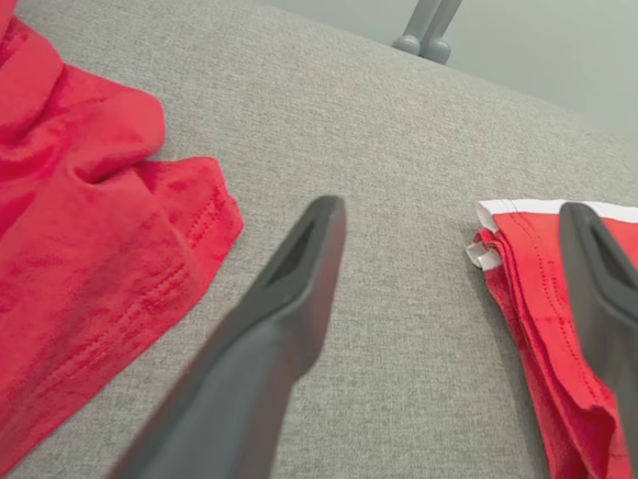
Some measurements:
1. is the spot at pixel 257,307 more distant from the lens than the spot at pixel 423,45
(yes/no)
no
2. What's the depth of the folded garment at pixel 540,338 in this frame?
approx. 222 mm
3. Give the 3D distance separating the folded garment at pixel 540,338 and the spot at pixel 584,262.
approx. 156 mm
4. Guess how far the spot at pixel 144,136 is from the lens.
approx. 224 mm
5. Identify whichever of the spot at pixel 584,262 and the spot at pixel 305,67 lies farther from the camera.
the spot at pixel 305,67
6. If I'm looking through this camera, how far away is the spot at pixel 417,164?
approx. 307 mm
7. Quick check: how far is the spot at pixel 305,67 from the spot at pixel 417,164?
approx. 99 mm
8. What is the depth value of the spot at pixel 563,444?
approx. 208 mm
